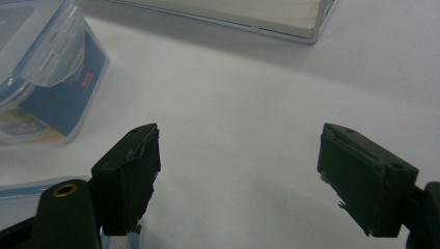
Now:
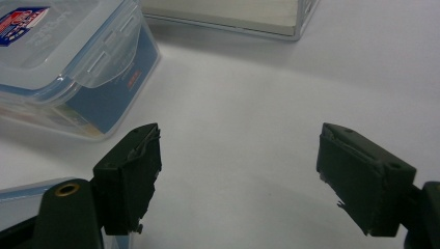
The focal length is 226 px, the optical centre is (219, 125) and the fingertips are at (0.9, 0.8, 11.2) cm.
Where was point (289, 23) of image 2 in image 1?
[307, 25]
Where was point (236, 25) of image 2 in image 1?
[250, 24]
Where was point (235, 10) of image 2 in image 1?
[250, 9]
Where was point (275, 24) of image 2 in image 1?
[293, 25]
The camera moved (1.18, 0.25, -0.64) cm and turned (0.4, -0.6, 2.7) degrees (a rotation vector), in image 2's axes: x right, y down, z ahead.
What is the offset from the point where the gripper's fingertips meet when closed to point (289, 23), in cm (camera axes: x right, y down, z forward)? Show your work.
Match in image 1: (307, 25)
Lens distortion: small
With the camera's turn undone = (307, 25) rotated by (-0.4, 0.6, -2.7) degrees = (305, 22)
Parallax in x = 305 - 289 = 16 px
Pixels from centre = 305 - 219 = 86 px
Depth = (focal length * move right - pixels from centre * move ahead) / parallax = (226 * 1.18 - 86 * (-0.64)) / 16 = (266.68 - (-55.04)) / 16 = 321.72 / 16 = 20.1 cm
Right of the camera = (x - centre x) * depth / focal length = (289 - 219) * 20.1 / 226 = 6.2 cm
Down from the camera = (y - centre y) * depth / focal length = (23 - 125) * 20.1 / 226 = -9.1 cm
Offset = (right, down, depth) - fingertips = (6.2, -9.1, 20.1) - (0.9, 0.8, 11.2) = (5.3, -9.9, 8.9) cm
Would closing now pinch that exact spot? no
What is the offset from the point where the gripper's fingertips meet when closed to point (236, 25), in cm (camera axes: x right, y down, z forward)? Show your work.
Match in image 1: (250, 24)
Lens distortion: small
With the camera's turn undone = (250, 24) rotated by (-0.4, 0.6, -2.7) degrees = (248, 24)
Parallax in x = 248 - 236 = 12 px
Pixels from centre = 248 - 219 = 29 px
Depth = (focal length * move right - pixels from centre * move ahead) / parallax = (226 * 1.18 - 29 * (-0.64)) / 12 = (266.68 - (-18.56)) / 12 = 285.24 / 12 = 23.8 cm
Right of the camera = (x - centre x) * depth / focal length = (236 - 219) * 23.8 / 226 = 1.8 cm
Down from the camera = (y - centre y) * depth / focal length = (25 - 125) * 23.8 / 226 = -10.5 cm
Offset = (right, down, depth) - fingertips = (1.8, -10.5, 23.8) - (0.9, 0.8, 11.2) = (0.9, -11.3, 12.6) cm
Would closing now pinch that exact spot? no
